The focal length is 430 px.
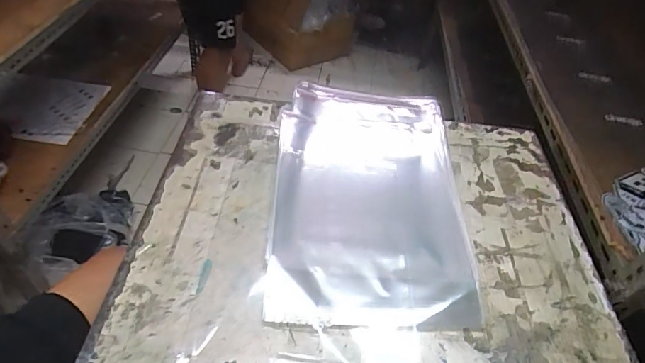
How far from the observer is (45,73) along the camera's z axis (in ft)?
4.983

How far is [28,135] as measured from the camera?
1247 mm

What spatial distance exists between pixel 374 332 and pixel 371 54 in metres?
2.002

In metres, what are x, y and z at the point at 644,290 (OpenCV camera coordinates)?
(0.452, 0.153, 0.597)

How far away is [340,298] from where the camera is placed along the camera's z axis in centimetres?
58.7

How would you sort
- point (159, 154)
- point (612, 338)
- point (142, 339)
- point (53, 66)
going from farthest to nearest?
point (159, 154) → point (53, 66) → point (612, 338) → point (142, 339)

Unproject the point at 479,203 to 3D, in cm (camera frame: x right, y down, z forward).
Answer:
(27.4, 3.9, 74.4)

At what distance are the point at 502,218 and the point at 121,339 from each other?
0.603 m

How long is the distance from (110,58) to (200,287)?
48.72 inches

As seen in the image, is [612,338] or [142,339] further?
[612,338]

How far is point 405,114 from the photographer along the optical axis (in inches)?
34.46

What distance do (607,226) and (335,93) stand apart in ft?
1.761

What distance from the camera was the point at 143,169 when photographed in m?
1.720

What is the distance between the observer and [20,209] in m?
1.073

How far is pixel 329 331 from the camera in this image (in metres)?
0.556

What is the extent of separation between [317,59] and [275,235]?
2209 mm

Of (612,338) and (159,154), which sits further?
(159,154)

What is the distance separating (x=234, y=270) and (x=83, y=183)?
4.203ft

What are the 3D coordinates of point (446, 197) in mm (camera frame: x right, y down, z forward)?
(217, 28, 744)

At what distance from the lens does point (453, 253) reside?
26.17 inches

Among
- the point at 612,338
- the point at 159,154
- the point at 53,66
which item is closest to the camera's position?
the point at 612,338

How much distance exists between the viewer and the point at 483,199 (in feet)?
2.460

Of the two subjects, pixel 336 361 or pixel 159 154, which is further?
pixel 159 154
